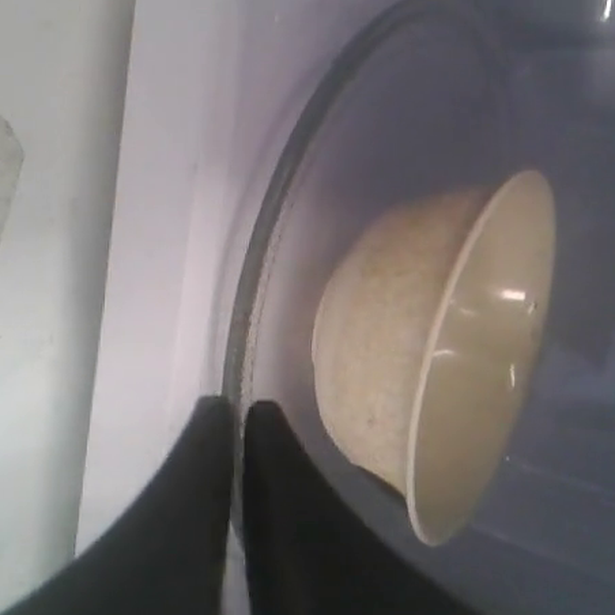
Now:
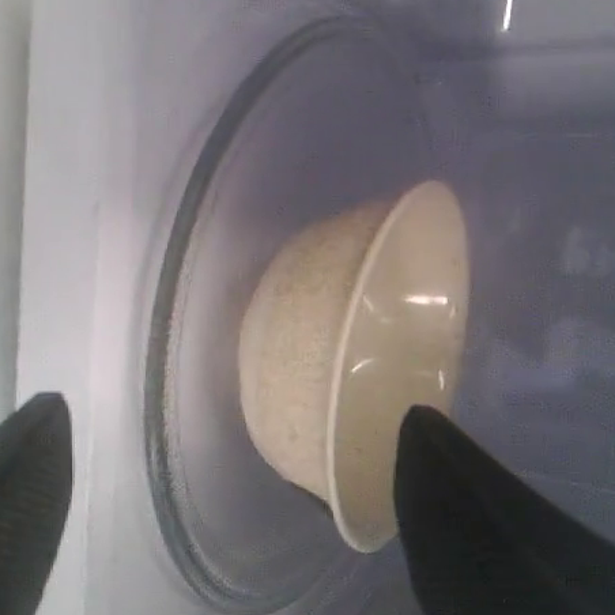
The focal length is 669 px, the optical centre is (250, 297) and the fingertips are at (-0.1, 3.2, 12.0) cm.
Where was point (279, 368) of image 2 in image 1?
[361, 351]
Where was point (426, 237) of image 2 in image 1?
[516, 228]
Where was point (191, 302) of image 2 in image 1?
[273, 277]
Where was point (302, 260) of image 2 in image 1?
[392, 242]
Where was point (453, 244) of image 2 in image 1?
[541, 238]
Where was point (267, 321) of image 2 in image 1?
[351, 302]
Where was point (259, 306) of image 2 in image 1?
[342, 286]
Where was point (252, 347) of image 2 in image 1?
[332, 327]
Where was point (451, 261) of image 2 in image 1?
[535, 256]
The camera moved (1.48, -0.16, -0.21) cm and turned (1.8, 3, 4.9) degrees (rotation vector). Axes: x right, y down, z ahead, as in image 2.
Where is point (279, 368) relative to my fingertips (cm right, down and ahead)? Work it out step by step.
Match in image 1: (361, 351)
Lens distortion: small
With the camera's turn undone = (361, 351) rotated by (-1.8, -3, -4.9) degrees = (331, 364)
Disparity in x = 331 - 279 = 52 px
Pixels from centre = 331 - 250 = 81 px
Depth = (focal length * move right - pixels from centre * move ahead) / disparity = (669 * 1.48 - 81 * (-0.21)) / 52 = (990.12 - (-17.01)) / 52 = 1007.13 / 52 = 19.4 cm
Right of the camera = (x - centre x) * depth / focal length = (279 - 250) * 19.4 / 669 = 0.8 cm
Down from the camera = (y - centre y) * depth / focal length = (368 - 297) * 19.4 / 669 = 2.1 cm
From the fingertips = (right, down, depth) - fingertips = (0.8, 2.1, 19.4) - (-0.1, 3.2, 12.0) = (0.9, -1.1, 7.4) cm
Would closing now pinch that exact spot? no
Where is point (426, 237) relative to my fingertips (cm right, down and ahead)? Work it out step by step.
Match in image 1: (516, 228)
Lens distortion: small
With the camera's turn undone = (516, 228) rotated by (-1.8, -3, -4.9) degrees = (470, 230)
Disparity in x = 470 - 426 = 44 px
Pixels from centre = 470 - 250 = 220 px
Depth = (focal length * move right - pixels from centre * move ahead) / disparity = (669 * 1.48 - 220 * (-0.21)) / 44 = (990.12 - (-46.2)) / 44 = 1036.32 / 44 = 23.6 cm
Right of the camera = (x - centre x) * depth / focal length = (426 - 250) * 23.6 / 669 = 6.2 cm
Down from the camera = (y - centre y) * depth / focal length = (237 - 297) * 23.6 / 669 = -2.1 cm
From the fingertips = (right, down, depth) - fingertips = (6.2, -2.1, 23.6) - (-0.1, 3.2, 12.0) = (6.3, -5.3, 11.6) cm
Would closing now pinch that exact spot? no
